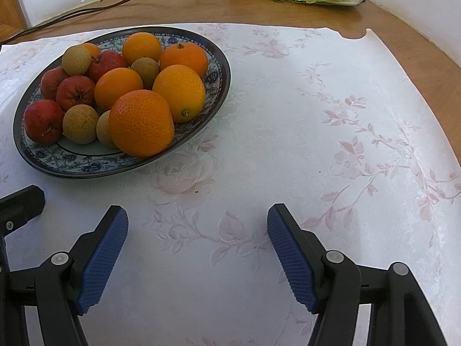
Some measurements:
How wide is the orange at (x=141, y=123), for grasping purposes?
0.033 metres.
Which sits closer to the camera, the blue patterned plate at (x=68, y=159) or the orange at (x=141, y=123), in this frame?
The orange.
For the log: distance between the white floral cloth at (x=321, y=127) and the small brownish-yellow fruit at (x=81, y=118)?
0.159 metres.
